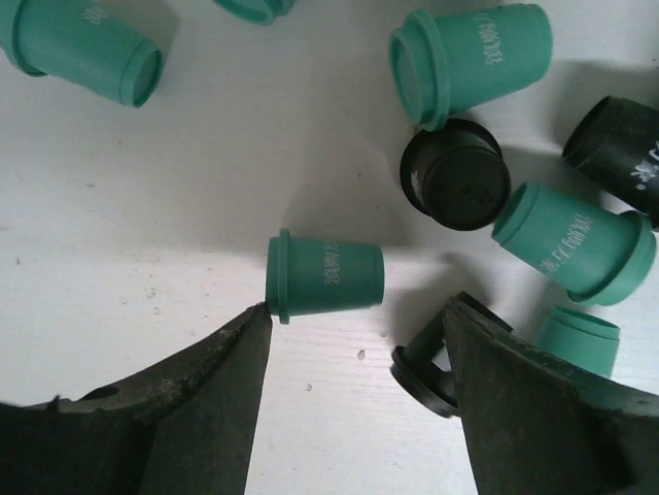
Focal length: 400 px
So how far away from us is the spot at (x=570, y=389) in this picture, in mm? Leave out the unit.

68

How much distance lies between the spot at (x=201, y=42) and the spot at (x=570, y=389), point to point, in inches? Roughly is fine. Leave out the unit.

6

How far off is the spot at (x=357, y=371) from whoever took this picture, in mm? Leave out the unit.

185

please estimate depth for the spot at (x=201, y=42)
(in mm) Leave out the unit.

150

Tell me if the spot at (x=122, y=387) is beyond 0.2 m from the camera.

No.

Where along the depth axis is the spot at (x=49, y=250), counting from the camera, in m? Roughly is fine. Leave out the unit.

0.18

